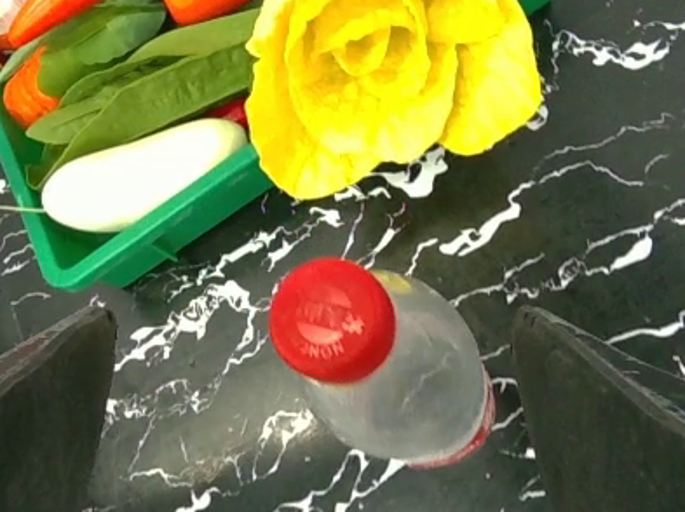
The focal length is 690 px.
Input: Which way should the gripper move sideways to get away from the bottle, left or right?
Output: left
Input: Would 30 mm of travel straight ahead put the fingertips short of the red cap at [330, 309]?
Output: no
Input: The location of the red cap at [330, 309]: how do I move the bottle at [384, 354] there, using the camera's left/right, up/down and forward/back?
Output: 13 mm left, then 12 mm up, then 2 mm back
